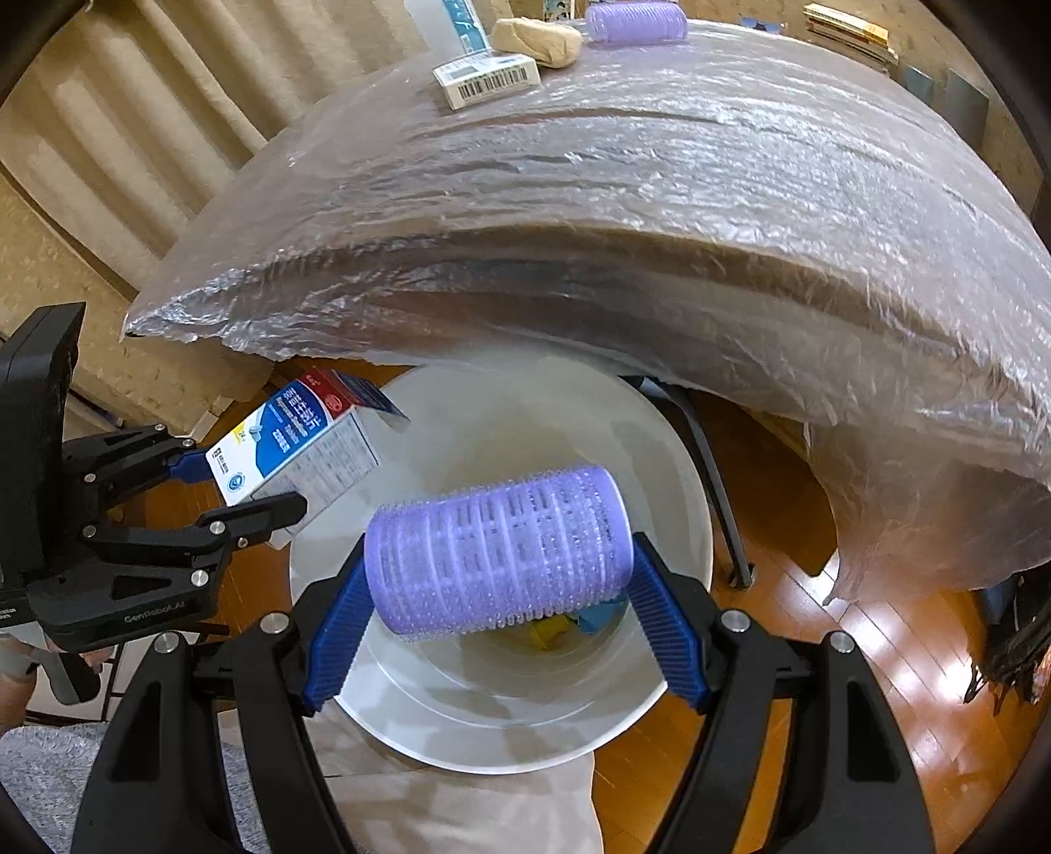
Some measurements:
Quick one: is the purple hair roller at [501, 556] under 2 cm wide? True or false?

false

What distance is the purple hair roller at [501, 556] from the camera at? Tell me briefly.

The purple hair roller at [501, 556] is at a depth of 9.6 cm.

